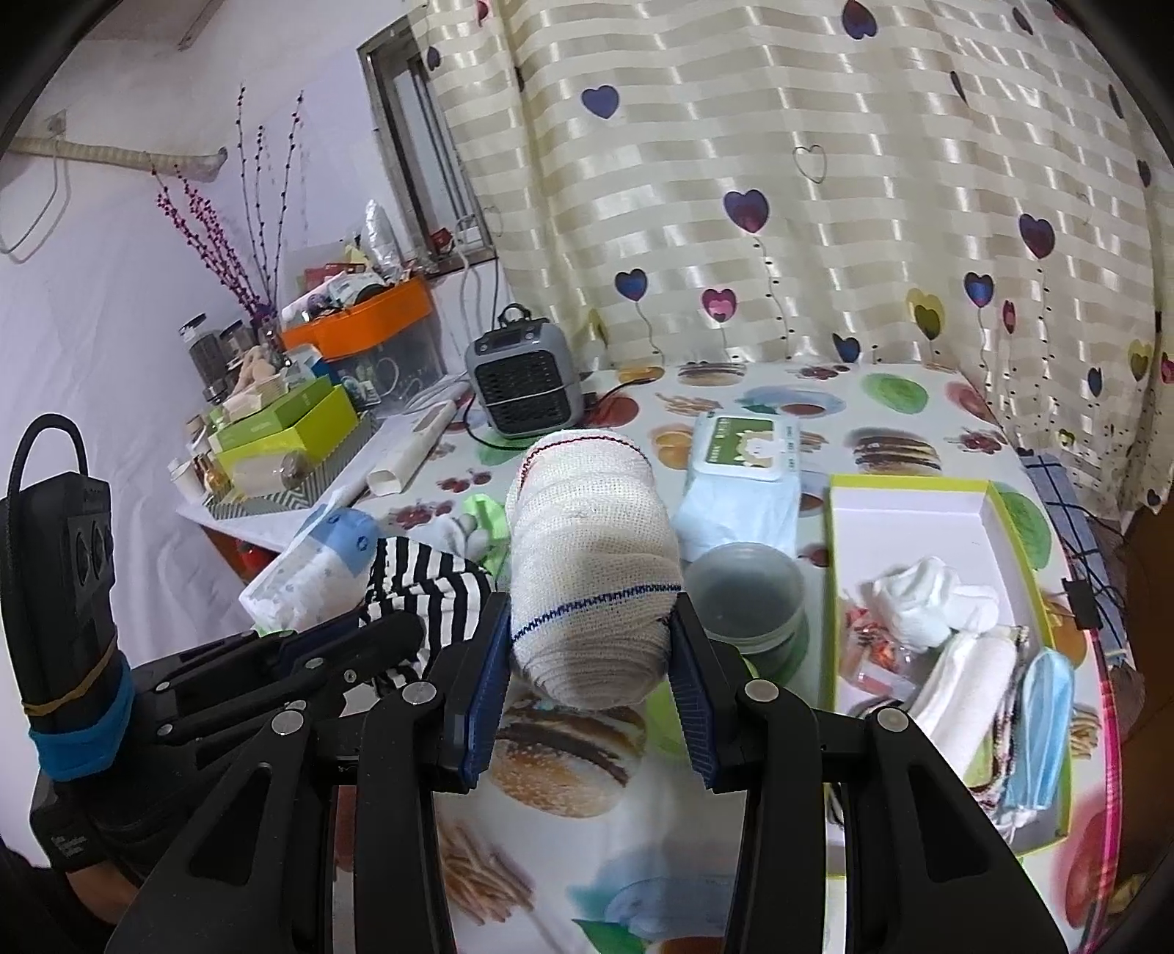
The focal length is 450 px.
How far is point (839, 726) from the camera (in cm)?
6.7
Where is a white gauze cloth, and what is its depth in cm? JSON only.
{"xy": [593, 541], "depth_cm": 10.9}
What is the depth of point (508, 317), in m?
0.510
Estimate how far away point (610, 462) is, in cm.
12.8
